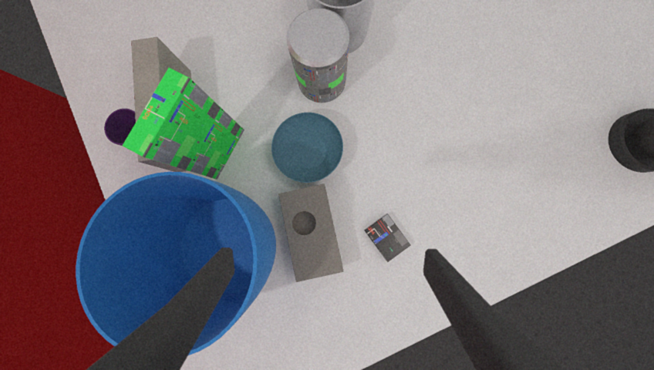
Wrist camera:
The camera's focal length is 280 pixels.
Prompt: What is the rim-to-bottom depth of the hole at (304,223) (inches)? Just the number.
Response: 0.9

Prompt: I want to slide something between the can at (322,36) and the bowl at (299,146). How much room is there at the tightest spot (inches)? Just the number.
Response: 1.1

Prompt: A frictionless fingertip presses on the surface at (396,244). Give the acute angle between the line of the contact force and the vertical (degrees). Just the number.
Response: 0

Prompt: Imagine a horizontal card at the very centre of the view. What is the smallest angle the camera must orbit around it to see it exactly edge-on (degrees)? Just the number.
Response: 83

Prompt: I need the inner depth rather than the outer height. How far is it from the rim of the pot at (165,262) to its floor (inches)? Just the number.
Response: 5.8

